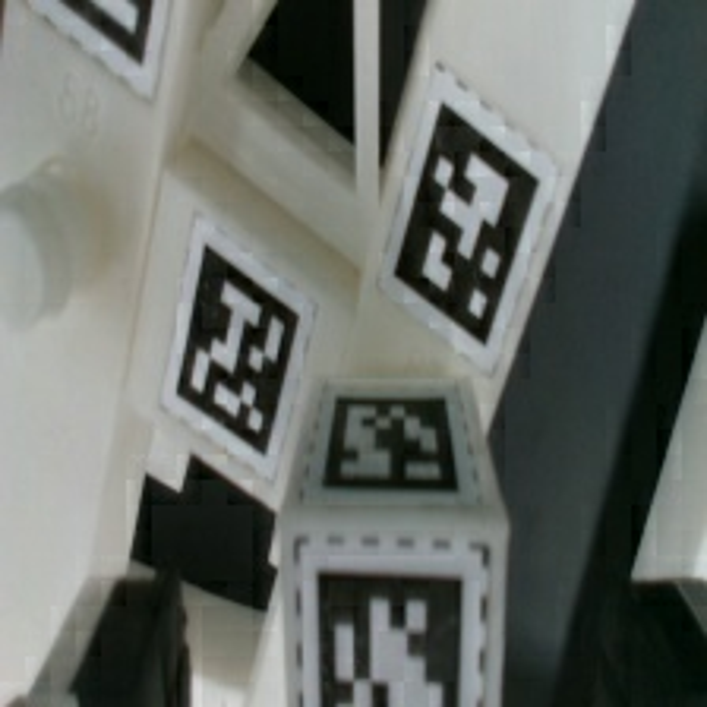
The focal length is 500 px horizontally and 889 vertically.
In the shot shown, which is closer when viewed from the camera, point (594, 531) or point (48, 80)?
point (48, 80)

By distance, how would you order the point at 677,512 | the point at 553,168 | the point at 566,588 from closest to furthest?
the point at 553,168, the point at 677,512, the point at 566,588

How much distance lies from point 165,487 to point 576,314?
7.11 inches

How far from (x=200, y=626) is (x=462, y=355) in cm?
15.4

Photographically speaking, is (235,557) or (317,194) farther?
(235,557)

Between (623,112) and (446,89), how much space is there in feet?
0.355

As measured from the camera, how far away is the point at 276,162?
4.94 inches

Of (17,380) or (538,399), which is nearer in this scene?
(17,380)

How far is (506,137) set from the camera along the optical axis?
0.110 meters

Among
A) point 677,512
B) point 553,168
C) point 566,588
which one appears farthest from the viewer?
point 566,588

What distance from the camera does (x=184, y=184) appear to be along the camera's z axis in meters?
0.117

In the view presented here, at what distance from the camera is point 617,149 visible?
0.186 m

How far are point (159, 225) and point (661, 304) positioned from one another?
184 mm

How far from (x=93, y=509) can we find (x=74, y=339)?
27mm

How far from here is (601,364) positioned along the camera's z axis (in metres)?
0.203

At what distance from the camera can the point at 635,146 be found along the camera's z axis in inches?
7.29

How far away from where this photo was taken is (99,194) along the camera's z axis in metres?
0.119

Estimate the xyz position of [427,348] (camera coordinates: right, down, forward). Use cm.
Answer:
(1.7, 0.0, 11.9)

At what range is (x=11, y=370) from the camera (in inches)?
4.98

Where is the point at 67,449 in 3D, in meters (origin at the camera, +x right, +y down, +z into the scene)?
(-0.075, 0.015, 0.130)

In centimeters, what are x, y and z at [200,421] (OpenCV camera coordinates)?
(-4.0, 1.0, 12.7)

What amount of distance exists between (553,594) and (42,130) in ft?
0.712

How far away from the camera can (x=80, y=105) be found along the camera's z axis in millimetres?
115
